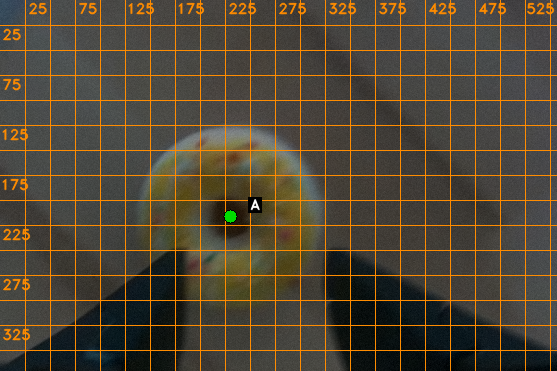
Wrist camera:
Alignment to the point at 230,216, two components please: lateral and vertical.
left: 0.9 centimetres, then up: 0.7 centimetres
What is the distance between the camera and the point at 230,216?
12.5 centimetres
